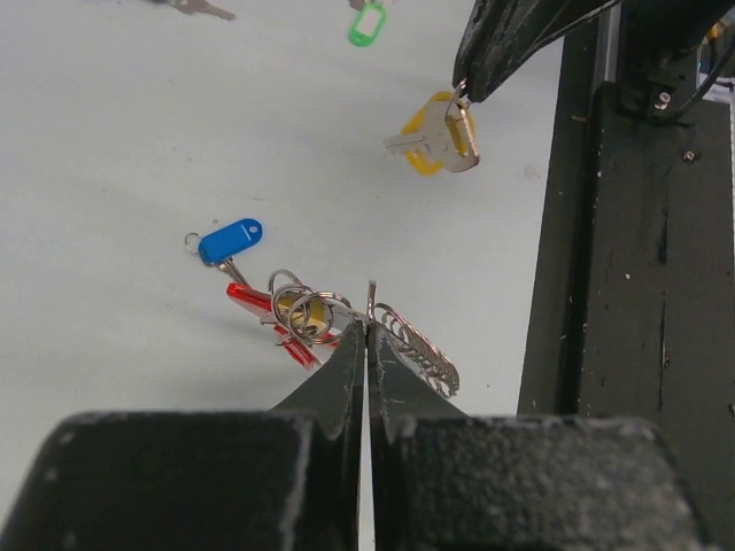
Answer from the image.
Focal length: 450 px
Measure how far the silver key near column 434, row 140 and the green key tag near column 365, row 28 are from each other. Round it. Estimated: 12 inches.
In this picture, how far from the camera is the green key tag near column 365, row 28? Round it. I'd say 16 inches.
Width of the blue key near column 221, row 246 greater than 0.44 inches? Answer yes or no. yes
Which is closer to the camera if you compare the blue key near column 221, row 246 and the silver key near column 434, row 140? Looks like the silver key.
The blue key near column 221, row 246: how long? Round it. Around 2 inches, longest side.
